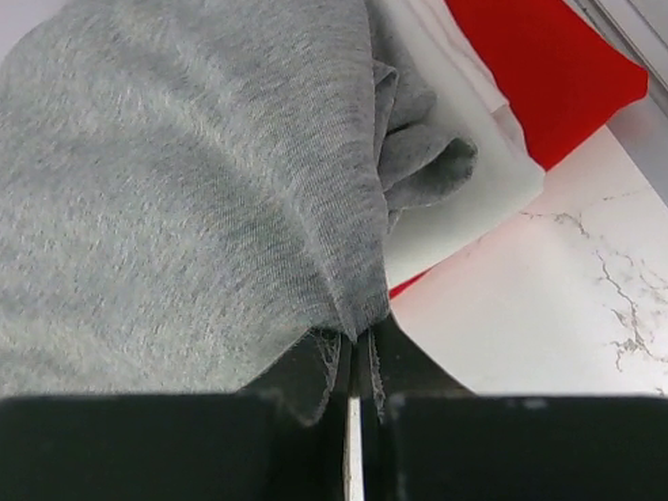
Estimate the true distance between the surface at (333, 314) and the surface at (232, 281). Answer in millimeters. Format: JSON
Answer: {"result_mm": 46}
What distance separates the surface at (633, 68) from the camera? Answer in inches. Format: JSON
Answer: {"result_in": 7}
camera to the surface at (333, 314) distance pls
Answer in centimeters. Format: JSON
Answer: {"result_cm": 12}
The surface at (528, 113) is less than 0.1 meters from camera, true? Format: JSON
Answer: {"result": false}
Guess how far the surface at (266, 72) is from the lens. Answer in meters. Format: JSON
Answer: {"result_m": 0.16}
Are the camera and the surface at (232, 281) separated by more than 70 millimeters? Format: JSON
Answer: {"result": true}
